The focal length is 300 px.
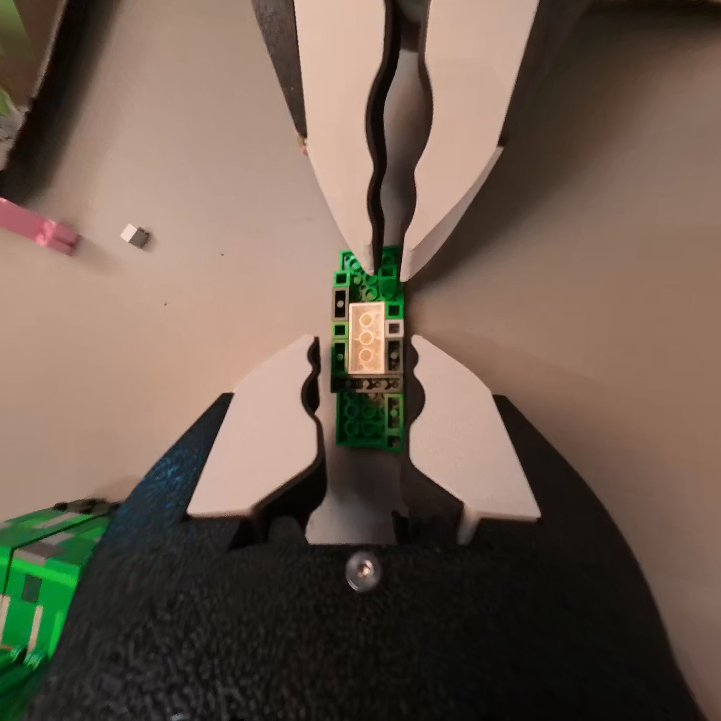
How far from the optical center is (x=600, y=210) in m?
0.138

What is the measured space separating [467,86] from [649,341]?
4.80 inches

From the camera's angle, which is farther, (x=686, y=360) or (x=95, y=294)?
(x=95, y=294)

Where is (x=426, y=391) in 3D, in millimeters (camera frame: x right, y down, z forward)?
(21, 10, 95)

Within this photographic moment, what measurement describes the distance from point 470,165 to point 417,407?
7.9 cm

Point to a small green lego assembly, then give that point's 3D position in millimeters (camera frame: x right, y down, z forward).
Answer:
(368, 421), at (4, 28, 137)

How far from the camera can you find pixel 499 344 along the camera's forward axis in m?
0.139

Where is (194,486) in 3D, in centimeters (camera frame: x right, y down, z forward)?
(-3.6, 2.8, 6.6)

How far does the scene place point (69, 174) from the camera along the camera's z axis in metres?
0.209

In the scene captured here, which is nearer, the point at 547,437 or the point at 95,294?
the point at 547,437

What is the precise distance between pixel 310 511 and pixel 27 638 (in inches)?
5.12

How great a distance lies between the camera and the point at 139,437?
169 millimetres

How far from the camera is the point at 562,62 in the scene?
0.496 ft

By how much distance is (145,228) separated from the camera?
0.189 meters

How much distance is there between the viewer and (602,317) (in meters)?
0.132

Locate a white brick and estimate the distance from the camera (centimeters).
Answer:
(367, 337), 13.5 centimeters

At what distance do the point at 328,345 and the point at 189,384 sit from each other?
82 mm

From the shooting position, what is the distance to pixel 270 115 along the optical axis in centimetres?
18.3

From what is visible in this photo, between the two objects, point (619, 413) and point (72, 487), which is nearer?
point (619, 413)
